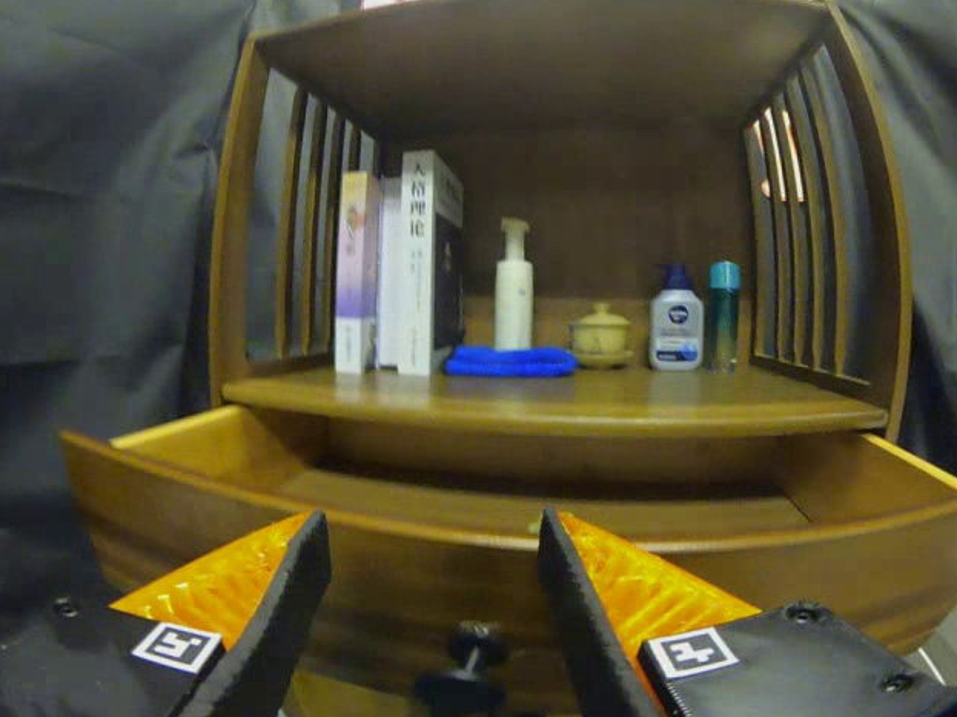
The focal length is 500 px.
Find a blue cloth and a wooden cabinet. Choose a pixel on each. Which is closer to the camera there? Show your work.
Blue cloth: at (510, 360), depth ~ 52.7 cm
Wooden cabinet: at (555, 56), depth ~ 45.4 cm
Compare the depths: 45.4 < 52.7
Closer: wooden cabinet
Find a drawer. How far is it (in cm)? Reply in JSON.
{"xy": [519, 564], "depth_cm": 15.8}
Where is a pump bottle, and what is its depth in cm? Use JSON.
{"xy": [513, 284], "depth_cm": 58.5}
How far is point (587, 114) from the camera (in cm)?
60.8
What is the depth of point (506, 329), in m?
0.58
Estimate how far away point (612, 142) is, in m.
0.65
